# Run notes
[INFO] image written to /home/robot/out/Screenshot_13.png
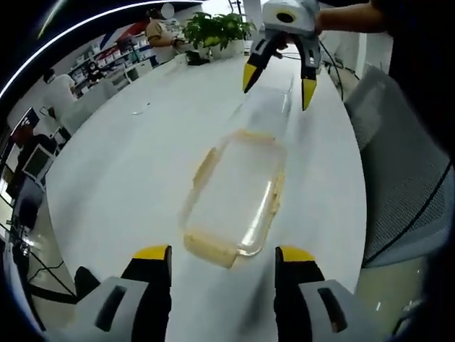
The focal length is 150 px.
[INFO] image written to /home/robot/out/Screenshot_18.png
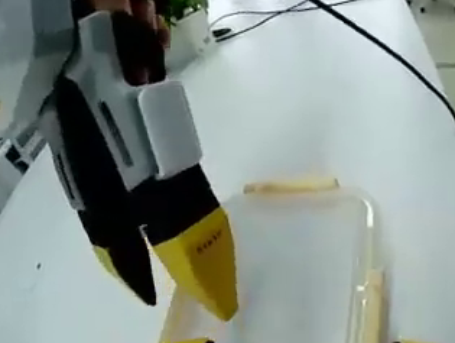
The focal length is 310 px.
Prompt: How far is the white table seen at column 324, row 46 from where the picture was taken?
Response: The camera sees the white table seen at column 324, row 46 at a depth of 0.477 meters.

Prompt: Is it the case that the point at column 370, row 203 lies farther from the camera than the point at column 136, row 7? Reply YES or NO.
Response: YES

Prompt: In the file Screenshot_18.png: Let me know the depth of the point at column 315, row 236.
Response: The point at column 315, row 236 lies at roughly 0.235 meters from the camera.

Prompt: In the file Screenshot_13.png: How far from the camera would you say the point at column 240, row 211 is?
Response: The distance between the lens and the point at column 240, row 211 is 0.184 meters.

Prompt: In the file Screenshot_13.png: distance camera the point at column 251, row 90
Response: Measured from the camera, the point at column 251, row 90 is 0.377 meters away.

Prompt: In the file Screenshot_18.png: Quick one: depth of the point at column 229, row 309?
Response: The estimated depth of the point at column 229, row 309 from the camera is 0.121 meters.

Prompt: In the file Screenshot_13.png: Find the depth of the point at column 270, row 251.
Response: In camera coordinates, the point at column 270, row 251 has a depth of 0.150 meters.

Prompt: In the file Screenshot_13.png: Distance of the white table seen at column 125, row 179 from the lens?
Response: From where the picture was taken, the white table seen at column 125, row 179 is about 0.242 meters away.

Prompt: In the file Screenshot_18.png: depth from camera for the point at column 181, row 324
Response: Along the camera's viewing axis, the point at column 181, row 324 is 0.238 meters out.

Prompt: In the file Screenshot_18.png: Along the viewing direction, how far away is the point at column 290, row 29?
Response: The range from the camera to the point at column 290, row 29 is 0.608 meters.

